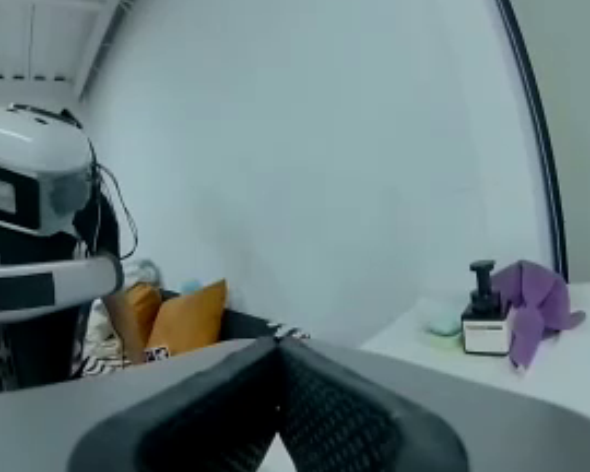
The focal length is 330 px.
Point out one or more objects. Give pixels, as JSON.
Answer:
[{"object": "white machine", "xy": [9, 186]}]

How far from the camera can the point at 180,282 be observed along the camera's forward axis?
1.69 meters

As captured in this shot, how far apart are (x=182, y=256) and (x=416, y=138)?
1302 millimetres

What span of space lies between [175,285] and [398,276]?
1339mm

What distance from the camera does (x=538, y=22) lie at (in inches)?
20.68

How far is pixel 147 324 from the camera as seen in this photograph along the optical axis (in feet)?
5.09

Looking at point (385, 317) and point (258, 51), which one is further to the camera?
point (258, 51)

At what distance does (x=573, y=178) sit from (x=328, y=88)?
1.972 ft

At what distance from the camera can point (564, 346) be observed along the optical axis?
0.41 metres

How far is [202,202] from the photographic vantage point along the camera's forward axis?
4.505 feet

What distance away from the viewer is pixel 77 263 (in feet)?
0.58

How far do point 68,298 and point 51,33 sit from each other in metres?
3.33

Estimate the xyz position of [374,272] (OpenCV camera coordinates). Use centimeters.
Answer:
(18.9, 8.8, 78.5)

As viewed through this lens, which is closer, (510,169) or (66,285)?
(66,285)

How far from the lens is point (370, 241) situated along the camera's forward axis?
30.67 inches

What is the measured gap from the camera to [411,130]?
0.64 meters

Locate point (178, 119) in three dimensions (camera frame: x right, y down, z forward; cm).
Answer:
(-56.0, -54.6, 145.1)
